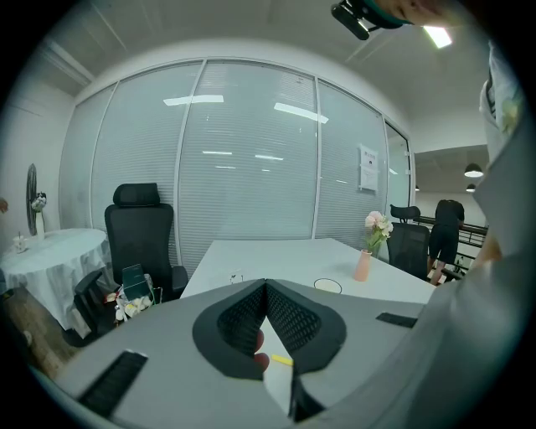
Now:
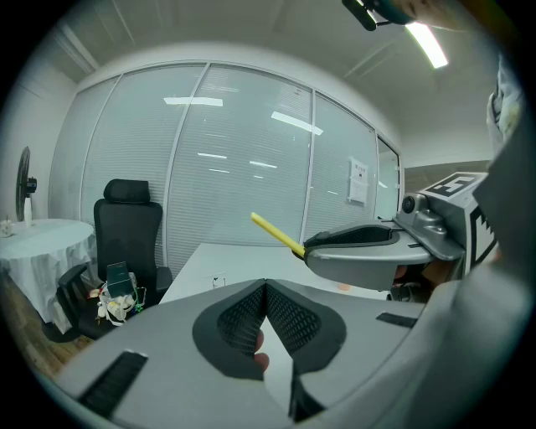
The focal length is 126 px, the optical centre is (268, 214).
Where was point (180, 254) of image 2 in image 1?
[194, 252]
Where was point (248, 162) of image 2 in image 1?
[254, 156]
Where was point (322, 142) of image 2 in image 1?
[328, 130]
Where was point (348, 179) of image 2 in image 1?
[358, 167]
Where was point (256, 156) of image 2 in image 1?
[262, 149]
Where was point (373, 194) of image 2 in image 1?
[384, 181]
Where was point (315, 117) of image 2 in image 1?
[320, 105]
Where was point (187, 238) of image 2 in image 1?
[199, 236]
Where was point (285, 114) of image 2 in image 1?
[288, 104]
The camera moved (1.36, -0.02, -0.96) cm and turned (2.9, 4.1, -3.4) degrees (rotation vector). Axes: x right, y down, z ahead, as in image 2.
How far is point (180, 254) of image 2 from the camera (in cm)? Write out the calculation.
Match in image 1: (194, 252)
Lens distortion: too large to triangulate
Estimated depth: about 83.9 cm
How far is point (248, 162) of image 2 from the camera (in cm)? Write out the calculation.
Match in image 1: (254, 156)
Lens distortion: small
With the camera's turn undone = (254, 156) rotated by (-2.9, -4.1, 3.4) degrees = (248, 162)
Disparity in x = 248 - 248 = 0 px, too small to triangulate
Estimated depth: about 90.6 cm
